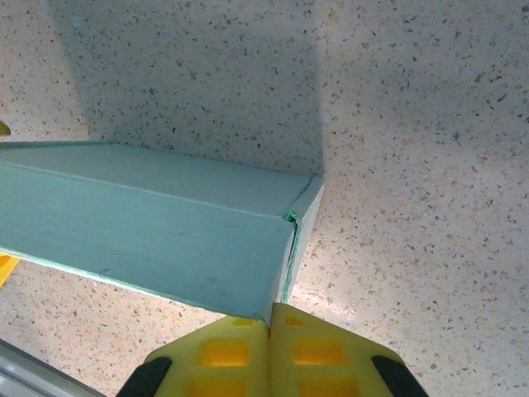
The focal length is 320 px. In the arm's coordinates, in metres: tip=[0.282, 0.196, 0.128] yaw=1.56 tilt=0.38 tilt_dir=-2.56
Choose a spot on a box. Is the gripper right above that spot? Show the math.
Box: at (165, 223)
Spot straight below the gripper: (309, 229)
Error right in the picture ≈ -0.035 m
Error up in the picture ≈ 0.026 m
Picture right, in the arm's axes = (cos(yaw), sin(yaw)) = (cos(1.56), sin(1.56)) = (0.011, 1.000)
Picture up, in the arm's axes = (-sin(yaw), cos(yaw)) = (-1.000, 0.011)
Move = error right × picture right + error up × picture up = -0.035 × (0.011, 1.000) + 0.026 × (-1.000, 0.011) = (-0.026, -0.035) m
New position = tip + move = (0.282, 0.196) + (-0.026, -0.035) = (0.256, 0.161) m
Distance to move = √((-0.026)² + (-0.035)²) = 0.044 m
Lined up (within 0.02 m)? 0.044 ≥ 0.02, so no
